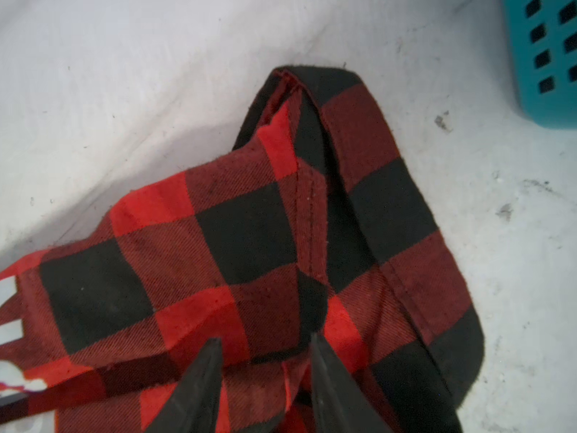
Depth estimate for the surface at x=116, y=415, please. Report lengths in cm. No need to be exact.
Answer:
It's roughly 10 centimeters from the lens.
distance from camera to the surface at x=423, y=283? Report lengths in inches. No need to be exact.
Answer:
About 5 inches.
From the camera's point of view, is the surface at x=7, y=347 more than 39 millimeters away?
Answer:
yes
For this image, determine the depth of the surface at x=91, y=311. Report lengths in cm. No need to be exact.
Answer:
The camera is 10 centimeters from the surface at x=91, y=311.
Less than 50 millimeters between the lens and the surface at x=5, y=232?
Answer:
no
